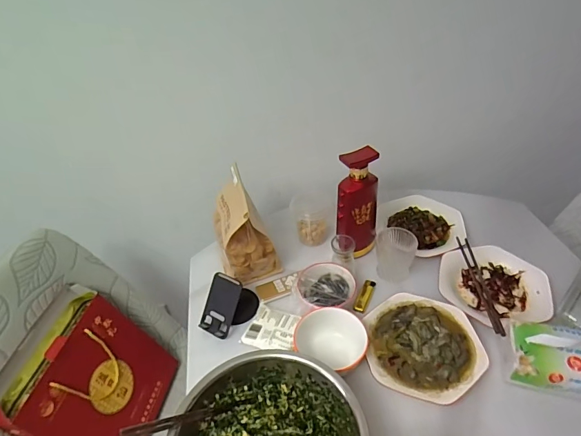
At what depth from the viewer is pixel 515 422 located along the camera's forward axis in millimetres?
622

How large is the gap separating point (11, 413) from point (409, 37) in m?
1.665

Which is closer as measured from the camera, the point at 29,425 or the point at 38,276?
the point at 29,425

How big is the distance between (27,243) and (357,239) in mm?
694

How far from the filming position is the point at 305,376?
2.043 feet

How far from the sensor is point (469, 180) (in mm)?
1585

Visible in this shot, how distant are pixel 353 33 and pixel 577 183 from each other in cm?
98.1

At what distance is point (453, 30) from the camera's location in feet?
4.884

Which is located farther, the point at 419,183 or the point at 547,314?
the point at 419,183

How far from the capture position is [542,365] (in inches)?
24.76

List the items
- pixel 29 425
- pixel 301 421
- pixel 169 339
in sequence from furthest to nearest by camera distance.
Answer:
pixel 169 339 → pixel 29 425 → pixel 301 421

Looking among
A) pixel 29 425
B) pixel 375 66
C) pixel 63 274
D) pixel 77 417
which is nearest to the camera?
pixel 29 425

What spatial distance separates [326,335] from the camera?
0.726m

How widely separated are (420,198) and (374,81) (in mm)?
811

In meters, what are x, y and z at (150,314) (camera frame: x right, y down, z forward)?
(-0.359, 0.248, 1.007)

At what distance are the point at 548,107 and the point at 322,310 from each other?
1.202m

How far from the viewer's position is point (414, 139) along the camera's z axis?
5.379 feet

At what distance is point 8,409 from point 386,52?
5.304 feet

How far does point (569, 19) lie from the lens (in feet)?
4.167

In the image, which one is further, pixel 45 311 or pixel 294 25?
pixel 294 25

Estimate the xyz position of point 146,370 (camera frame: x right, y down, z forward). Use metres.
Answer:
(-0.344, 0.365, 0.942)

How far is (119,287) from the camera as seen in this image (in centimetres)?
95.9

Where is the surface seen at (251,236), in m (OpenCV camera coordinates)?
(-0.077, 0.038, 0.783)
